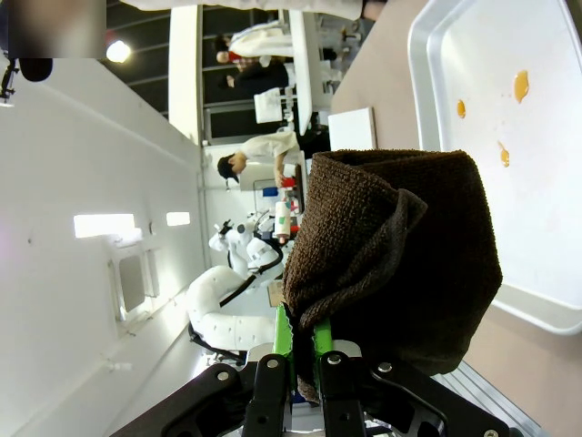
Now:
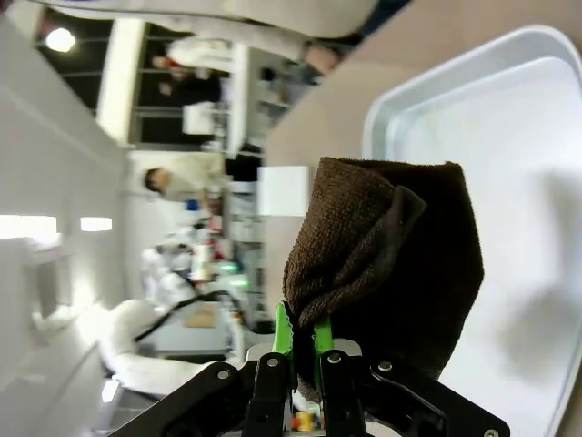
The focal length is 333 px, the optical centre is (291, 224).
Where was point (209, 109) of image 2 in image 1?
[278, 96]
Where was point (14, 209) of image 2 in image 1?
[94, 208]
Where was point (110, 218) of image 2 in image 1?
[188, 212]
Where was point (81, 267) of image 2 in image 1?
[165, 260]
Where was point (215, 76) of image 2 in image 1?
[280, 63]
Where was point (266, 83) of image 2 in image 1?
[329, 62]
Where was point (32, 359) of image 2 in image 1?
[118, 347]
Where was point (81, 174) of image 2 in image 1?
[158, 172]
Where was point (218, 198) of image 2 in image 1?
[295, 176]
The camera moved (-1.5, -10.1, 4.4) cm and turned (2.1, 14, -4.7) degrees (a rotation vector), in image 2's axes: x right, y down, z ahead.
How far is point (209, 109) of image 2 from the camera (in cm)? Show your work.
Same point in image 1: (278, 96)
Lens distortion: too large to triangulate
Depth ~ 471.1 cm
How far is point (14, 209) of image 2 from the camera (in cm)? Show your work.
Same point in image 1: (94, 208)
Lens distortion: too large to triangulate
Depth ~ 198.6 cm
